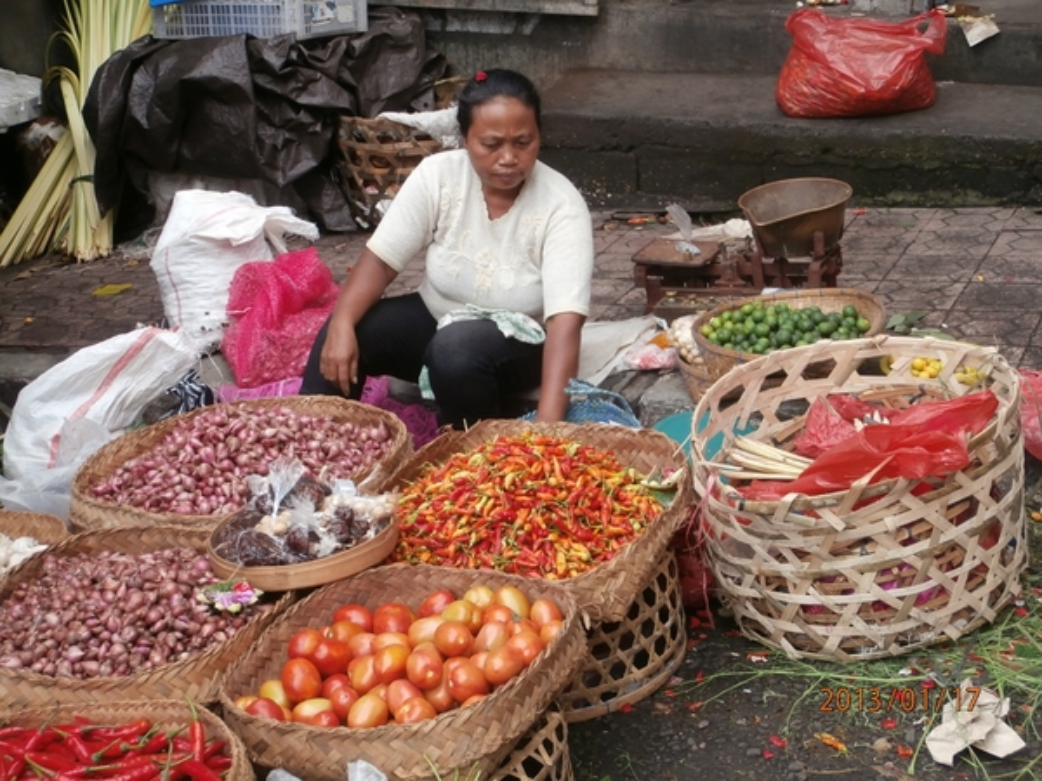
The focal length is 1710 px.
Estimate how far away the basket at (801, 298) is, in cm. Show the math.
Opposite edges: (698, 348), (878, 296)
Physical span ≈ 36.4 cm
Span in the image = √((878 - 698)² + (348 - 296)²) = 187 px
Distance from the camera = focal length · physical span / span in the image = 1710 · 36.4 / 187 = 332.9 cm
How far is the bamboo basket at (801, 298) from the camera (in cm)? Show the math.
Opposite edges: (698, 348), (878, 296)
Physical span ≈ 36.4 cm
Span in the image = √((878 - 698)² + (348 - 296)²) = 187 px
Distance from the camera = focal length · physical span / span in the image = 1710 · 36.4 / 187 = 332.9 cm
